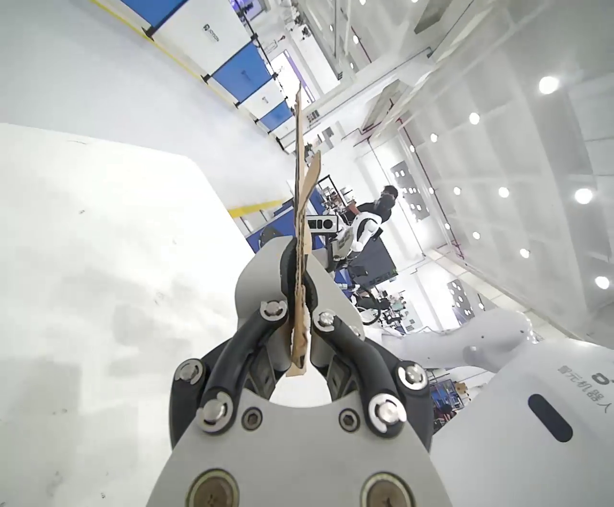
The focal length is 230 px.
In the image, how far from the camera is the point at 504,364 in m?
0.443

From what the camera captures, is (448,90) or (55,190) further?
(448,90)

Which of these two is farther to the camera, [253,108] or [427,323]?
[427,323]

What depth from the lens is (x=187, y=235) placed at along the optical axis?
50.9cm

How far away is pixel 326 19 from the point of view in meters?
5.545

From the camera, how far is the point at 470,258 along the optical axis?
6.638 m

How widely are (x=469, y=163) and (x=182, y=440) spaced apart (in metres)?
6.830

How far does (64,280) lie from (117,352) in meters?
0.109

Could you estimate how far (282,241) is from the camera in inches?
4.88

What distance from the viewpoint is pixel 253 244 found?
4.365 ft

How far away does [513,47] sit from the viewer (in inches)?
119.02

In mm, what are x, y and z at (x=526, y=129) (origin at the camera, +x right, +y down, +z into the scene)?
(3830, -2189, 3519)

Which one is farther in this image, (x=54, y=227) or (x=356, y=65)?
(x=356, y=65)

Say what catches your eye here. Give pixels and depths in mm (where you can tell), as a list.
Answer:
- sheet (301, 202)
- lightly scuffed tabletop (96, 216): 338 mm

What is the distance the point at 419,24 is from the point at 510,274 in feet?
19.297

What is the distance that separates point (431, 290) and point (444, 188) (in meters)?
2.971

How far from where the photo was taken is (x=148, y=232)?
0.416 meters

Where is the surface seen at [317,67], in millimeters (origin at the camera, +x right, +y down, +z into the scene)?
(507, -5326, 6140)
